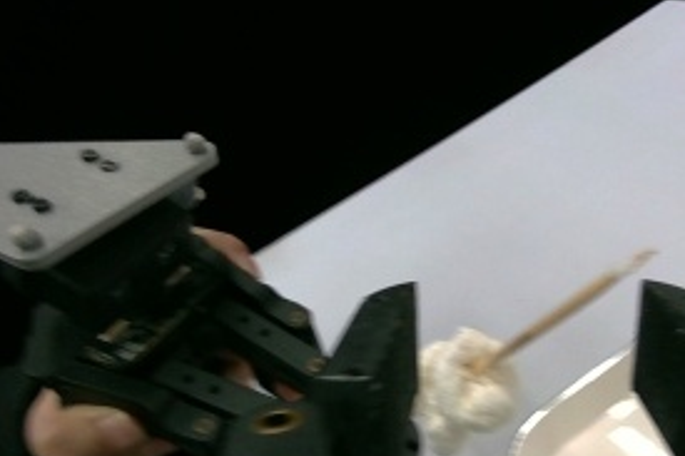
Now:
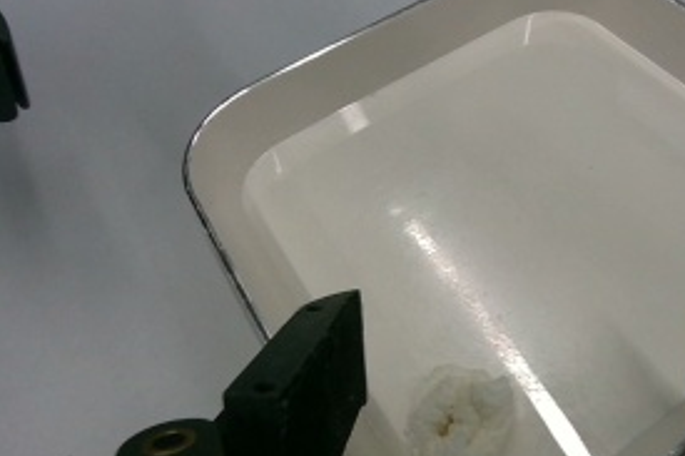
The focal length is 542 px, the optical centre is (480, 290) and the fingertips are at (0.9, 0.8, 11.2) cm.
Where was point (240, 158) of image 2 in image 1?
out of view
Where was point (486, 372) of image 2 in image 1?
out of view
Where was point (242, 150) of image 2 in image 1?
[543, 454]
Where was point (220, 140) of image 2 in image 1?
[529, 450]
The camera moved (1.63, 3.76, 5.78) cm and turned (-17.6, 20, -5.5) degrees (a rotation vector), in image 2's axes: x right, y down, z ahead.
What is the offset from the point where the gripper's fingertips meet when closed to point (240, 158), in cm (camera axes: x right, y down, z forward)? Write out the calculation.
In image 1: out of view, so can't triangulate
Depth by eye: about 16.1 cm
Right of the camera = (x - centre x) * depth / focal length = (240 - 480) * 16.1 / 542 = -7.1 cm
Down from the camera = (y - centre y) * depth / focal length = (158 - 290) * 16.1 / 542 = -3.9 cm
From the fingertips = (right, down, depth) - fingertips = (-7.1, -3.9, 16.1) - (0.9, 0.8, 11.2) = (-8.0, -4.7, 4.9) cm
Between the fingers? no
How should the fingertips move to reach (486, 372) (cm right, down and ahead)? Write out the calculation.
In image 1: out of view, so can't triangulate
Depth by eye: about 12.7 cm
Right of the camera = (x - centre x) * depth / focal length = (486 - 480) * 12.7 / 542 = 0.1 cm
Down from the camera = (y - centre y) * depth / focal length = (372 - 290) * 12.7 / 542 = 1.9 cm
From the fingertips = (right, down, depth) - fingertips = (0.1, 1.9, 12.7) - (0.9, 0.8, 11.2) = (-0.8, 1.1, 1.5) cm
Between the fingers? maybe
